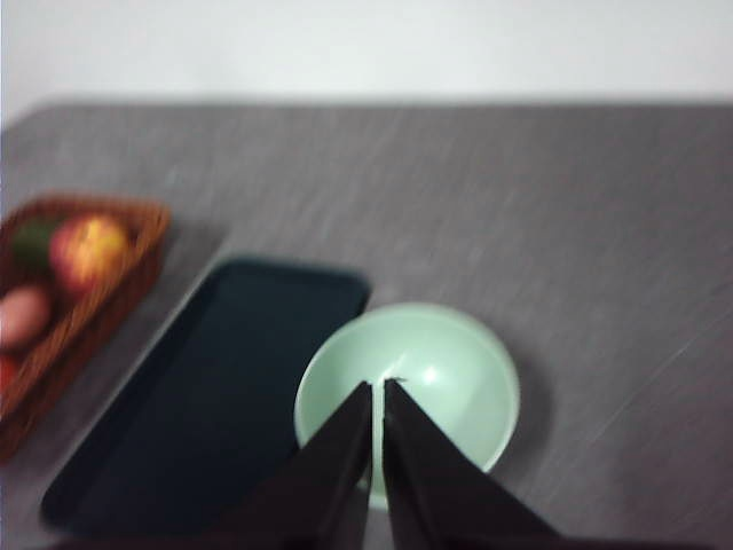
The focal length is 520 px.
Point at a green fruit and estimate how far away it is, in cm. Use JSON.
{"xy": [31, 237], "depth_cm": 48.5}
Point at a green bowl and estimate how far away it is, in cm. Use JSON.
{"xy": [454, 367], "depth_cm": 37.1}
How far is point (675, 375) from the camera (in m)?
0.356
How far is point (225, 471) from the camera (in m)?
0.362
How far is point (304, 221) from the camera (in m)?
0.543
